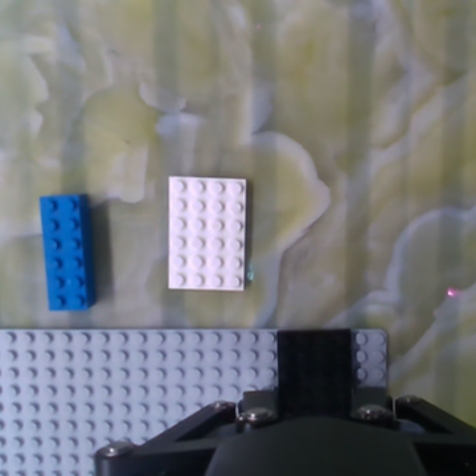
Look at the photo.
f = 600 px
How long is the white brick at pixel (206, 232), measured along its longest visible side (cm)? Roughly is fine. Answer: 5 centimeters.
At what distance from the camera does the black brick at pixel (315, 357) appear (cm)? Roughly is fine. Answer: 25 centimeters.
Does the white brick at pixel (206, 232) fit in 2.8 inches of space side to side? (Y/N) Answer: Y.
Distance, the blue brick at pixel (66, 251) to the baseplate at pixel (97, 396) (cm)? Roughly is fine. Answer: 7 centimeters.
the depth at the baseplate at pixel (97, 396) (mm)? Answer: 262 millimeters.
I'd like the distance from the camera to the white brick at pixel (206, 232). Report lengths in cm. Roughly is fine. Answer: 25 centimeters.
